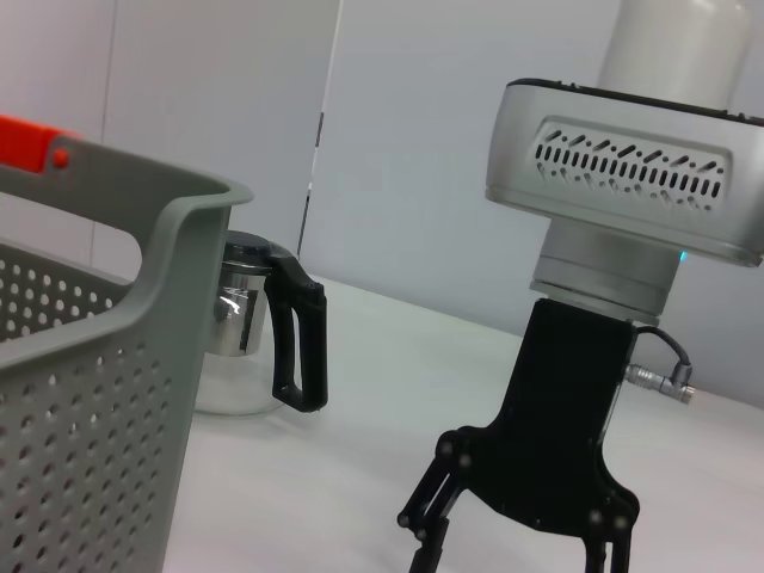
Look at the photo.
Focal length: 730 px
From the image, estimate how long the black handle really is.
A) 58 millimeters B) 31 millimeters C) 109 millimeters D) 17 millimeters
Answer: C
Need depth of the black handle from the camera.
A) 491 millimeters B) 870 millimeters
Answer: A
